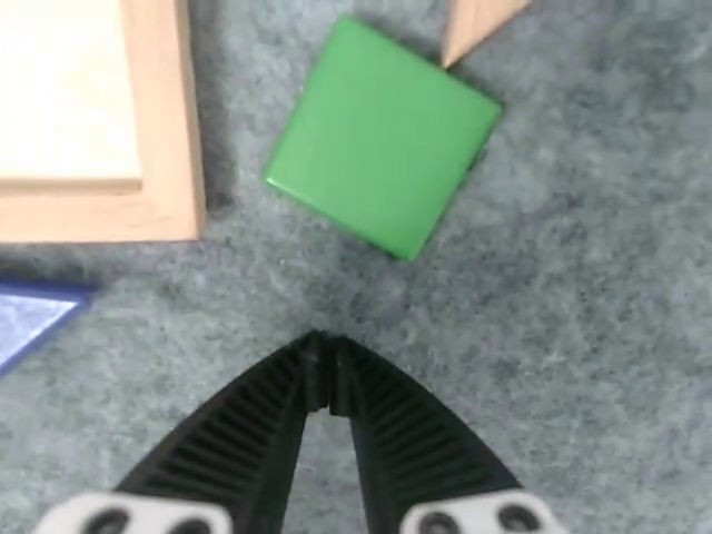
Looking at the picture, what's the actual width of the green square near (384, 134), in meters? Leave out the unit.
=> 0.035
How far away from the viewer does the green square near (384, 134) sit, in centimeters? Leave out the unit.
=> 9.6
